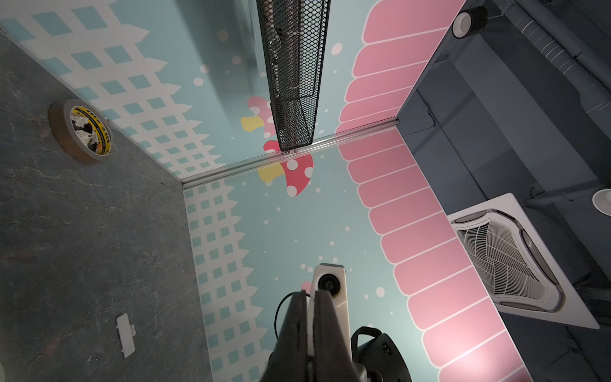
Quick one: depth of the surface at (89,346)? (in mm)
278 mm
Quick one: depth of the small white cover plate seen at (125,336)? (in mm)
333 mm
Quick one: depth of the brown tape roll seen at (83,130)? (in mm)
360 mm
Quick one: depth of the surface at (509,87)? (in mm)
1754 mm
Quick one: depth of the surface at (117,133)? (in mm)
470 mm
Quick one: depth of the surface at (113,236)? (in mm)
371 mm
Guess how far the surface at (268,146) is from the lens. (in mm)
845 mm
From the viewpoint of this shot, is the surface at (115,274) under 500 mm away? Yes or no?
Yes
